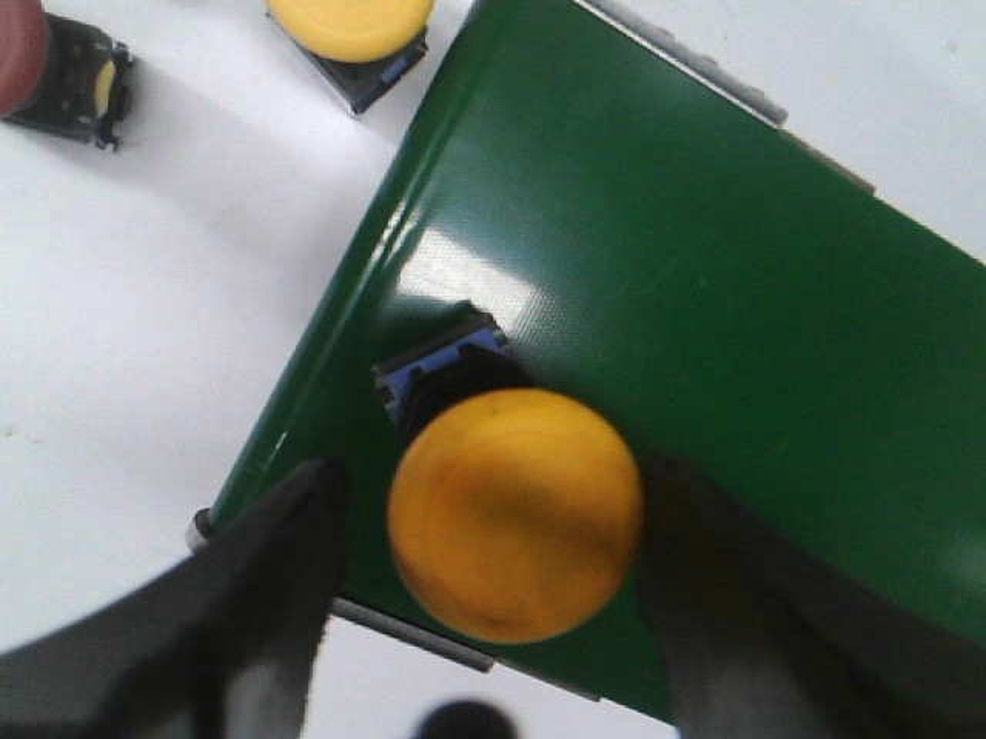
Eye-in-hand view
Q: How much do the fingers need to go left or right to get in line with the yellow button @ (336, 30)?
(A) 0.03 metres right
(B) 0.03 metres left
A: (B) 0.03 metres left
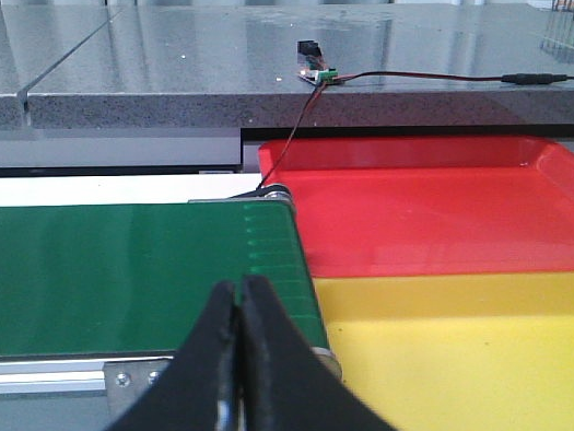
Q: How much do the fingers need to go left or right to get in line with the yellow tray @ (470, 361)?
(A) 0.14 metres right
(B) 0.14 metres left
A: (A) 0.14 metres right
